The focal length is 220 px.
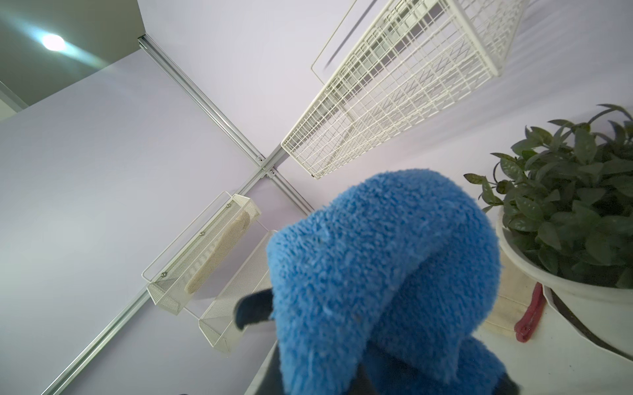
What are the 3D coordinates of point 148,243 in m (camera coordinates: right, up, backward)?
(-0.480, -0.137, -0.649)

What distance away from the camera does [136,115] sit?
2.285 ft

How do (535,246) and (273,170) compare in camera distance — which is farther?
(273,170)

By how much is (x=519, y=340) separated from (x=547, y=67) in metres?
0.310

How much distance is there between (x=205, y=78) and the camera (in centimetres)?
70.0

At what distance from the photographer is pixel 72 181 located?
23.62 inches

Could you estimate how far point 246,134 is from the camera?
78.9cm

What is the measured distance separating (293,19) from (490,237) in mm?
444

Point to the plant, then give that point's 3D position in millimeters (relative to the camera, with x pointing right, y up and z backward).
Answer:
(575, 205), at (222, -10, -186)

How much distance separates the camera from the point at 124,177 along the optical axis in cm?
65.3

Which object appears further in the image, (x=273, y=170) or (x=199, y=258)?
(x=273, y=170)

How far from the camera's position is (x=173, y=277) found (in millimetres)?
634

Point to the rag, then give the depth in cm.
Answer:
(382, 274), 6.3 cm

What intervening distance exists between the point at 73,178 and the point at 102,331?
38.7 cm

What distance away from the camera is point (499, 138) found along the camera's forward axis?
1.084 ft

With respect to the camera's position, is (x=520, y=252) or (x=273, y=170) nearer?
(x=520, y=252)

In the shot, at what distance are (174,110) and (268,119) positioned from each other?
0.354m

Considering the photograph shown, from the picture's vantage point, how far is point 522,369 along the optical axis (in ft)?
0.891

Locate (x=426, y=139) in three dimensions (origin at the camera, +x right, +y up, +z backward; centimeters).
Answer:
(20.6, 9.2, -40.2)
